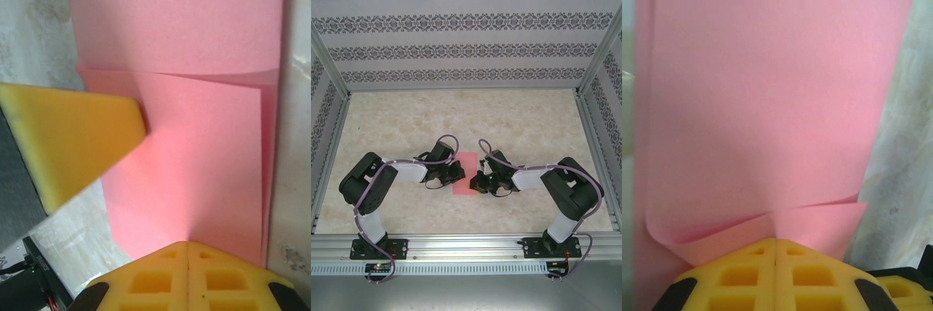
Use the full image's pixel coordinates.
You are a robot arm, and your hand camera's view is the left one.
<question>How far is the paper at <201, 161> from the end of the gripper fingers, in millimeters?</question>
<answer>About 39 millimeters.</answer>
